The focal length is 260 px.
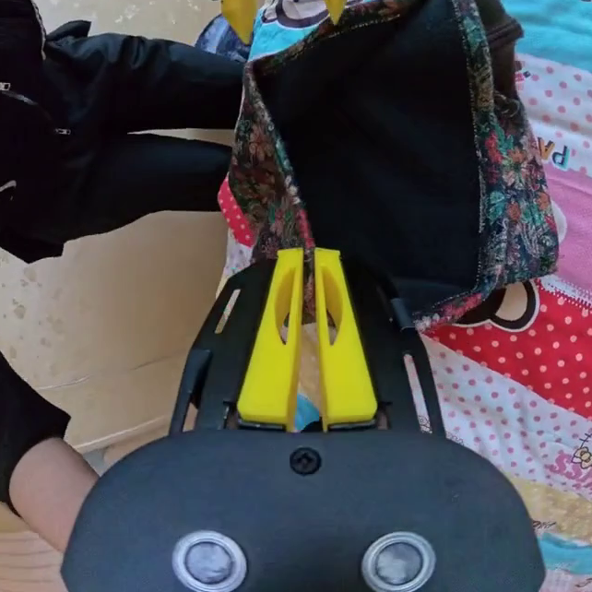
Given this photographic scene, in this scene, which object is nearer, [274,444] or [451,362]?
[274,444]

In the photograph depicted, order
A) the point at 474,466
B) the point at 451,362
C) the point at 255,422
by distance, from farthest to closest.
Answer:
the point at 451,362 > the point at 255,422 > the point at 474,466

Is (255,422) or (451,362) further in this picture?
(451,362)

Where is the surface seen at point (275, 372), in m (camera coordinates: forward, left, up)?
(0.073, 0.006, -0.022)

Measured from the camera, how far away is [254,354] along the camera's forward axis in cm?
7.7

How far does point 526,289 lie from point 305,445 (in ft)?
0.82

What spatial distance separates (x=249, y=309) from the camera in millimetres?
89

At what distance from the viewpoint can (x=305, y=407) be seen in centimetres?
42.3

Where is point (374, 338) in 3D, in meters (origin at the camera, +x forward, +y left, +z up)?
(0.080, -0.025, -0.014)

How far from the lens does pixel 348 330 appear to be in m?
0.08

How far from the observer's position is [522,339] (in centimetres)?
19.4

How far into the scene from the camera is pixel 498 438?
0.730 ft

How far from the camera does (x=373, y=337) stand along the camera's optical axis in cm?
8.0

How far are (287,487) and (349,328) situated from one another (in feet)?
0.17

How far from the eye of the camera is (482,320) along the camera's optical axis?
0.22m

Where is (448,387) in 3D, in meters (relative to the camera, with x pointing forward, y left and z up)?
(0.263, -0.175, -0.112)

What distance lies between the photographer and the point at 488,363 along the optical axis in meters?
0.22

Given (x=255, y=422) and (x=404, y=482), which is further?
(x=255, y=422)

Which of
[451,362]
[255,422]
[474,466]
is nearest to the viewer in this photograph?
[474,466]

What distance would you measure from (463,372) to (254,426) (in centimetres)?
27.3

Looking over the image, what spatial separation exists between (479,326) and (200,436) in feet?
0.88

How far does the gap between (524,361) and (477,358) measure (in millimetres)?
52

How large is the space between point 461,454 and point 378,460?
0.066 feet
